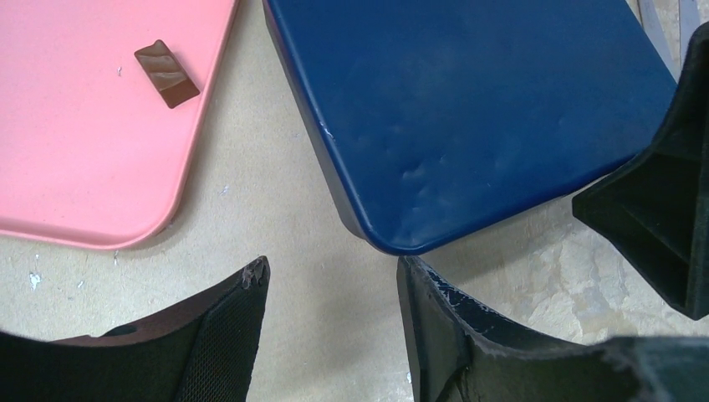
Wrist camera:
Is the brown chocolate seen at (158, 62) inside 10 inches of the manipulator's finger tips?
[a] Yes
[b] No

[a]

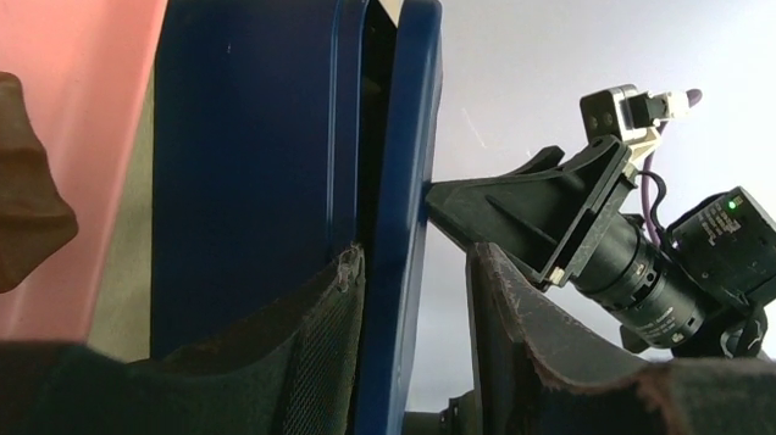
Is the brown chocolate seen at (1, 218) inside 2.4 inches of the manipulator's finger tips?
[a] Yes
[b] No

[b]

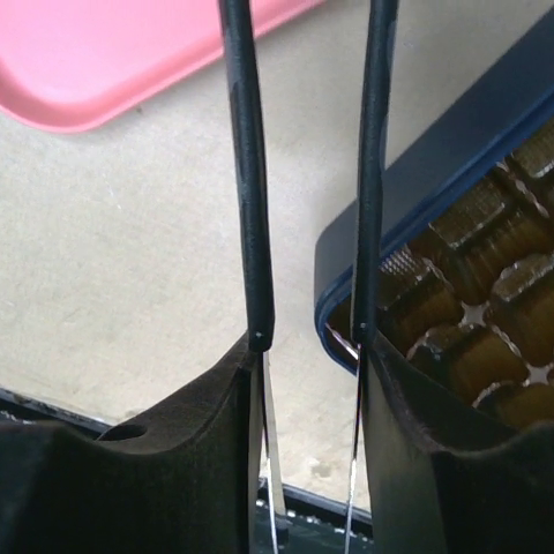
Is the pink tray seen at (66, 60) inside 7 inches of the manipulator's finger tips?
[a] No
[b] Yes

[b]

